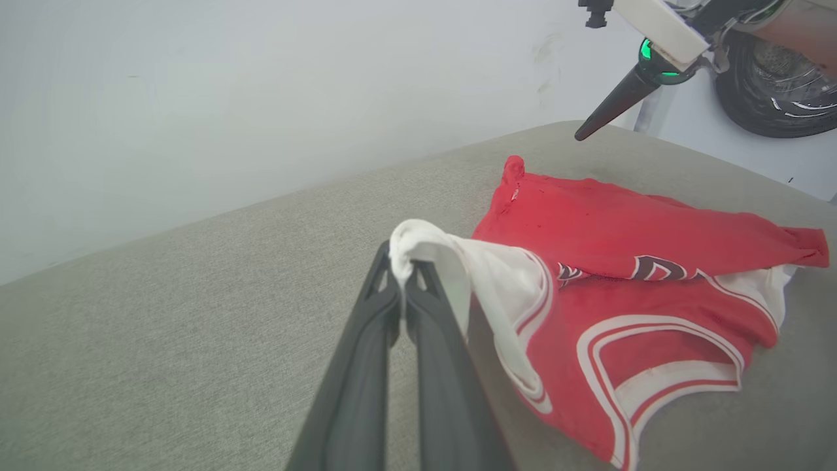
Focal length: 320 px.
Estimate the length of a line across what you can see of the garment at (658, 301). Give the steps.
Actual size ≈ 31.2 cm
Opposite edges: (510, 157), (740, 382)
Size in the image = √((740 - 510)² + (382 - 157)²) = 322 px
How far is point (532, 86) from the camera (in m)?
0.811
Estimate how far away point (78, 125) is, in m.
0.440
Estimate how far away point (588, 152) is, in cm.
51.1
